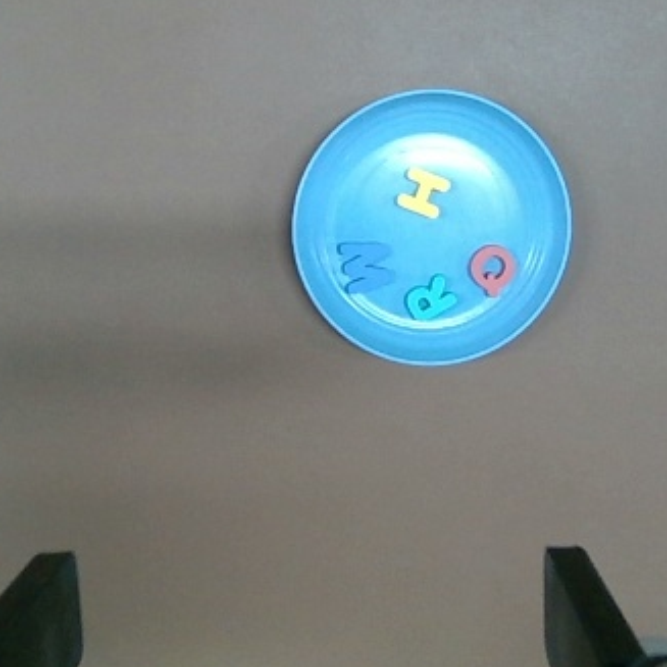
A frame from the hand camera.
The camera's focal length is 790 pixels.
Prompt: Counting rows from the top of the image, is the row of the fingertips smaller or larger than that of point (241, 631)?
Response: The row number is smaller for the fingertips.

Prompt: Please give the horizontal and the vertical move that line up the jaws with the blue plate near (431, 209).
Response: Correction is 6.3 centimetres to the right and 5.8 centimetres up.

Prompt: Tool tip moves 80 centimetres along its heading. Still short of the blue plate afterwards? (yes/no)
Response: no

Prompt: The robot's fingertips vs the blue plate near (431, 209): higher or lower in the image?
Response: In the image, the robot's fingertips appear lower than the blue plate near (431, 209).

